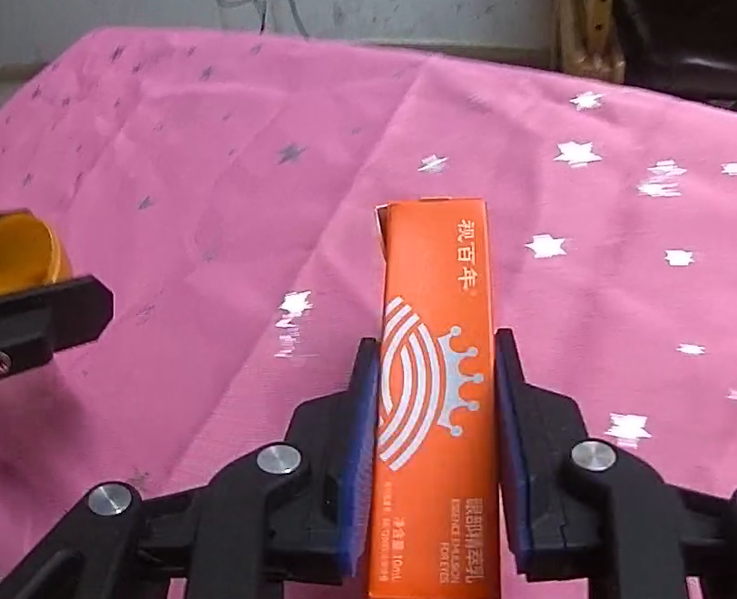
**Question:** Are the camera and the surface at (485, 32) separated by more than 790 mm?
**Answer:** yes

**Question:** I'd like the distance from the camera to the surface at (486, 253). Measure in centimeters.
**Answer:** about 12.2 cm

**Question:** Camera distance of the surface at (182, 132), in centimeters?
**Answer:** about 25.4 cm

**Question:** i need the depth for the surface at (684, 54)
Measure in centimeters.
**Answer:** about 68.7 cm

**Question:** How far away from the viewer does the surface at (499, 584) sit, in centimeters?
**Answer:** about 8.7 cm

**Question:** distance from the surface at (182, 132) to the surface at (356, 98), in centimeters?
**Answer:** about 8.7 cm

